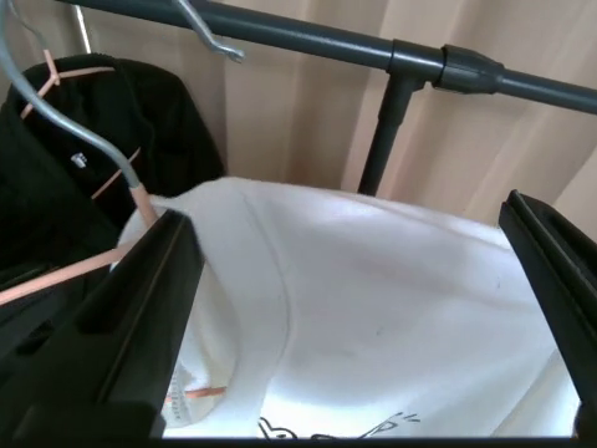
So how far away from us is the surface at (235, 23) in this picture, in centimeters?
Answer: 32.5 centimeters
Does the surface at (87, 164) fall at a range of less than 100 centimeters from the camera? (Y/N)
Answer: Y
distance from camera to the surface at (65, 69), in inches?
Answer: 18.5 inches
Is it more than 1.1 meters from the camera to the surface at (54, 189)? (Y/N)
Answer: N
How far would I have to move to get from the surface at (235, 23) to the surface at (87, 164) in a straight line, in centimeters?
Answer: 26.9 centimeters
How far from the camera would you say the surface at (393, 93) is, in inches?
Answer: 14.3 inches
